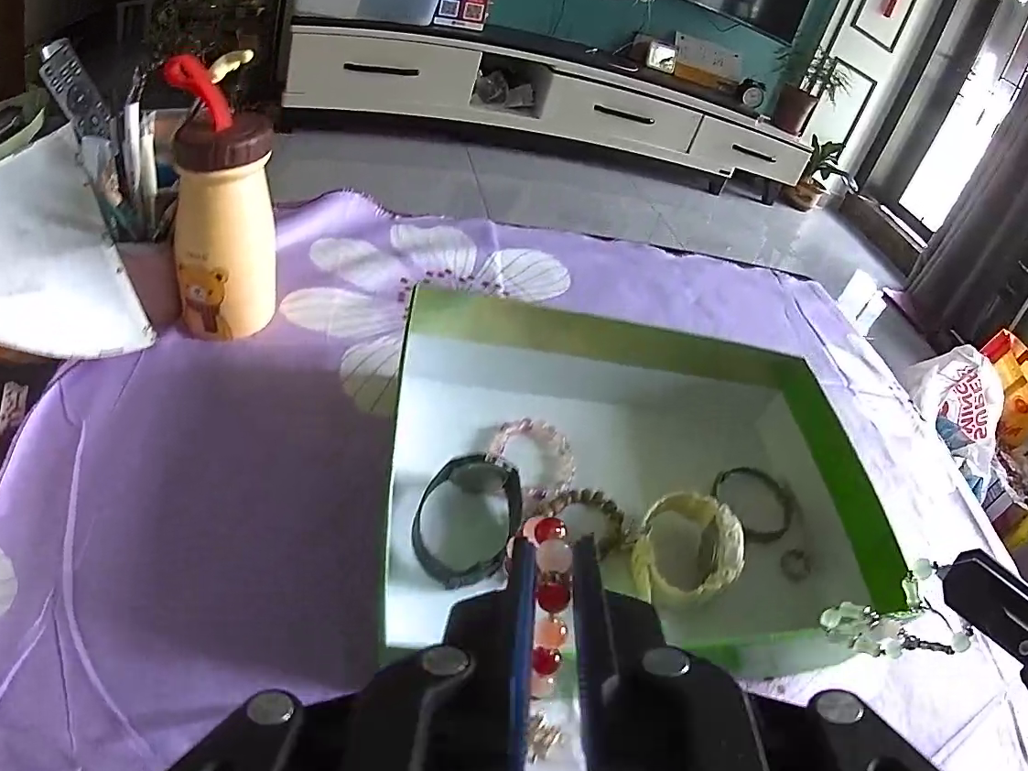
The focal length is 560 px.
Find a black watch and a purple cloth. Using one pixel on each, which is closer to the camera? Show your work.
Black watch: pixel (481, 475), depth ≈ 29.8 cm
Purple cloth: pixel (176, 554), depth ≈ 22.7 cm
Depths: 22.7 < 29.8
Closer: purple cloth
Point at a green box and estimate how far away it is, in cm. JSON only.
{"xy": [654, 409], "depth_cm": 39.8}
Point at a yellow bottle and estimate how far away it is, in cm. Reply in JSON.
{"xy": [221, 219], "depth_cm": 27.5}
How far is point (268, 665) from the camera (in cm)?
21.1
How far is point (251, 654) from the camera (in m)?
0.21
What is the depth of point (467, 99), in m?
1.59
